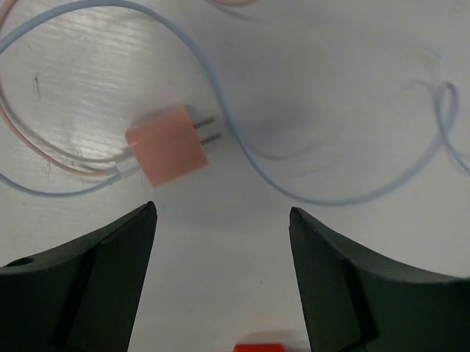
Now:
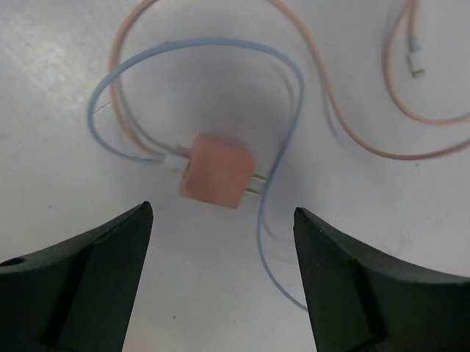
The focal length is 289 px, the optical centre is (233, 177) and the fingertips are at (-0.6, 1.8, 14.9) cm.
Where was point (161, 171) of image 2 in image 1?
[126, 179]
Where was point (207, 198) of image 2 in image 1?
[175, 174]
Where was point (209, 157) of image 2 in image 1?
[148, 140]
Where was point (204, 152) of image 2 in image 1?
[141, 140]
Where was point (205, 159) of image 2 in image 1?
[146, 145]
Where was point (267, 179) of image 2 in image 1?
[220, 115]
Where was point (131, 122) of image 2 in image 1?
[78, 160]
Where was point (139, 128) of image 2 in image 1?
[88, 159]
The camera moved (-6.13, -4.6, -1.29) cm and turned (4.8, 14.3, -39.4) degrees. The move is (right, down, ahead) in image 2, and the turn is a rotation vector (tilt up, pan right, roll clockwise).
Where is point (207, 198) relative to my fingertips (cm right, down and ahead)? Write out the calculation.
In image 1: (175, 174)
Lens distortion: small
Without the rotation = (175, 174) rotated by (-4.8, -14.3, 39.4) degrees = (109, 133)
Disparity in x = 109 - 207 = -98 px
Pixels from centre = 109 - 233 = -124 px
Depth = (focal length · move right - pixels from centre · move ahead) / disparity = (289 · (-6.13) - (-124) · (-1.29)) / (-98) = (-1771.57 - 159.96) / (-98) = -1931.53 / (-98) = 19.7 cm
Right of the camera = (x - centre x) · depth / focal length = (207 - 233) · 19.7 / 289 = -1.8 cm
Down from the camera = (y - centre y) · depth / focal length = (198 - 177) · 19.7 / 289 = 1.4 cm
Offset = (right, down, depth) - fingertips = (-1.8, 1.4, 19.7) - (-0.6, 1.8, 14.9) = (-1.2, -0.4, 4.8) cm
Would closing now pinch that exact spot? no
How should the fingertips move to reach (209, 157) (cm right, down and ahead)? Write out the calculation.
In image 1: (148, 140)
Lens distortion: small
Without the rotation = (148, 140) rotated by (-4.8, -14.3, 39.4) degrees = (110, 86)
Disparity in x = 110 - 209 = -99 px
Pixels from centre = 110 - 233 = -123 px
Depth = (focal length · move right - pixels from centre · move ahead) / disparity = (289 · (-6.13) - (-123) · (-1.29)) / (-99) = (-1771.57 - 158.67) / (-99) = -1930.24 / (-99) = 19.5 cm
Right of the camera = (x - centre x) · depth / focal length = (209 - 233) · 19.5 / 289 = -1.6 cm
Down from the camera = (y - centre y) · depth / focal length = (157 - 177) · 19.5 / 289 = -1.3 cm
Offset = (right, down, depth) - fingertips = (-1.6, -1.3, 19.5) - (-0.6, 1.8, 14.9) = (-1.0, -3.1, 4.6) cm
Would closing now pinch that exact spot? no
